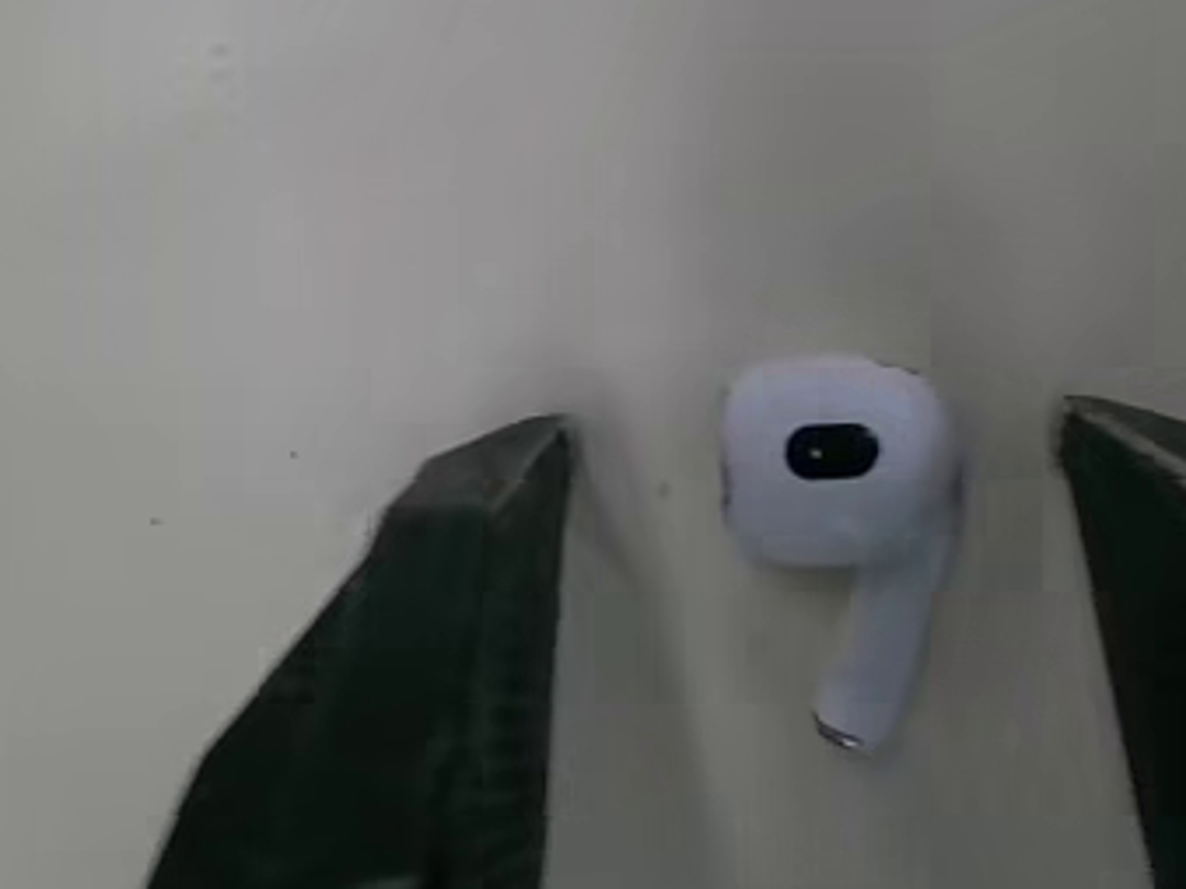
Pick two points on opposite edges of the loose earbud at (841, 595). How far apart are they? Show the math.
True size ≈ 3.0 cm
Edge pixels: (841, 355), (841, 740)
Size in pixels = 740 - 355 = 385 px
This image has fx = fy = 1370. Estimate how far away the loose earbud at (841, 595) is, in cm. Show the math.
Depth = focal length · true size / size in pixels = 1370 · 3.0 / 385 = 10.7 cm
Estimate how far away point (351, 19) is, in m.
0.099
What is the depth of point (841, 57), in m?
0.098
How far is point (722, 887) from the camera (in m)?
0.108
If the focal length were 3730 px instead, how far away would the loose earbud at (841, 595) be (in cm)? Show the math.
Depth = focal length · true size / size in pixels = 3730 · 3.0 / 385 = 29.1 cm
